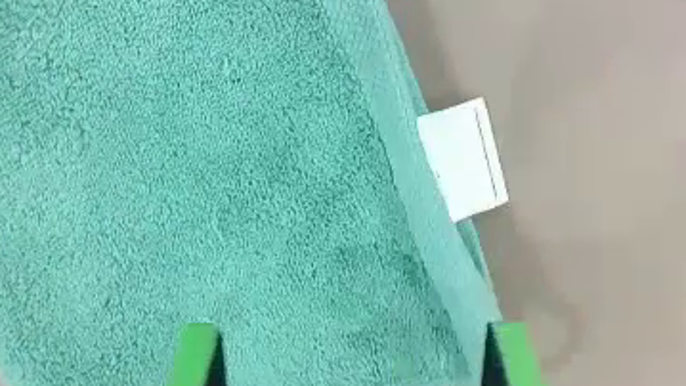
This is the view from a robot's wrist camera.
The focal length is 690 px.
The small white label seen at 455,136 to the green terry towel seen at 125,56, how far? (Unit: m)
0.098

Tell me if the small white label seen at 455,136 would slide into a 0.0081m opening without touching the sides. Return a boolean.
false

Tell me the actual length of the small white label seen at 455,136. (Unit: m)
0.031

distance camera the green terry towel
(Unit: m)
0.195

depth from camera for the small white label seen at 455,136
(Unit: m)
0.191

